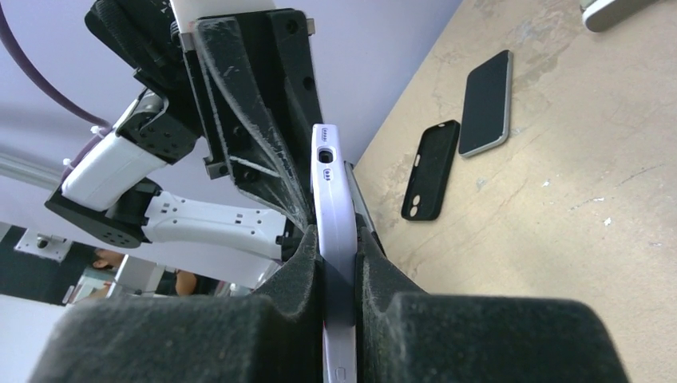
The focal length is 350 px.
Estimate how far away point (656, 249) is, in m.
0.245
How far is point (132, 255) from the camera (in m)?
1.049
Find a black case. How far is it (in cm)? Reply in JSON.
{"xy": [432, 169], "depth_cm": 50.3}
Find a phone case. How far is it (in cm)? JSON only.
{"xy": [331, 200], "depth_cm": 10.8}
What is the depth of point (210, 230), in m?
0.487
